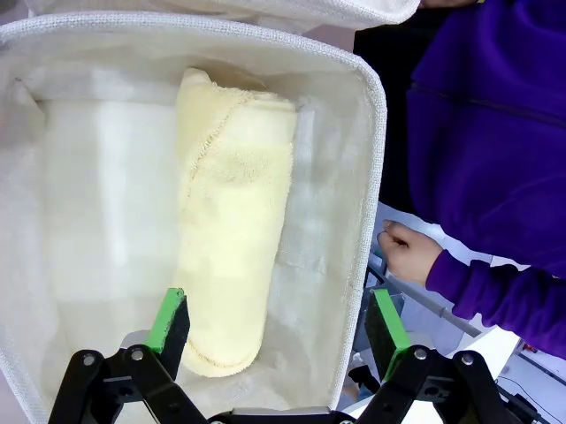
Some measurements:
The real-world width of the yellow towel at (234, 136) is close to 7 cm.
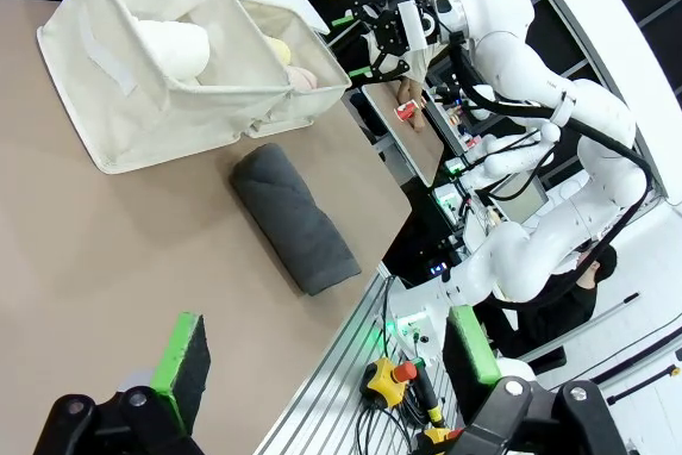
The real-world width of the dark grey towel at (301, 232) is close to 8 cm.
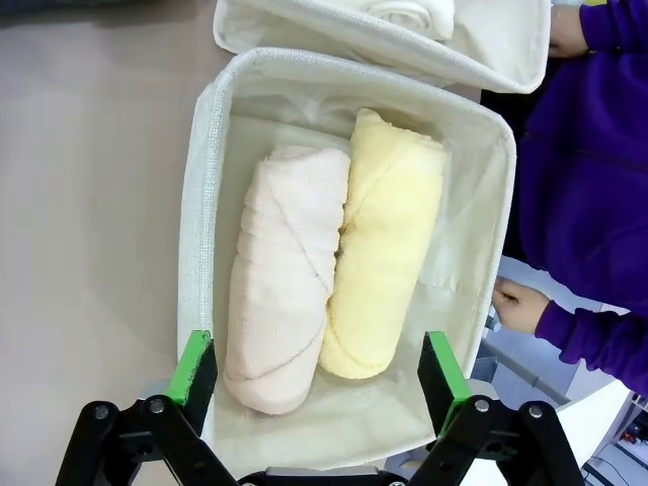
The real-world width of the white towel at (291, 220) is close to 8 cm.
